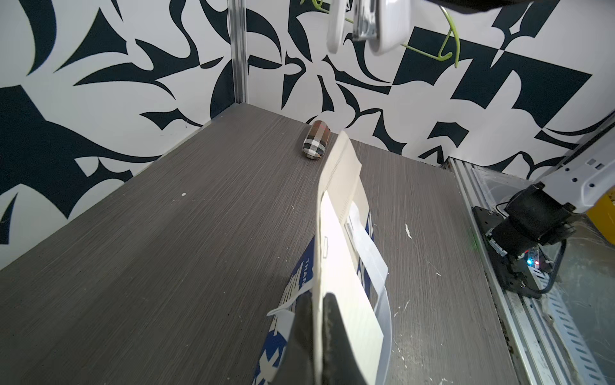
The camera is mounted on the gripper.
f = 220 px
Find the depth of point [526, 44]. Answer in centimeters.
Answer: Point [526, 44] sits about 47.9cm away.
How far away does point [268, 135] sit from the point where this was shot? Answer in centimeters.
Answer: Its depth is about 61.3cm.
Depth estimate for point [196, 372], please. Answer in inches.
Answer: Its depth is about 9.7in.
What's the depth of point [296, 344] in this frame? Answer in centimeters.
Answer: Looks like 6.6cm.
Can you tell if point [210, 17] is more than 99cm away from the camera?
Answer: No.
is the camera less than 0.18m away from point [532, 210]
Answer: No.
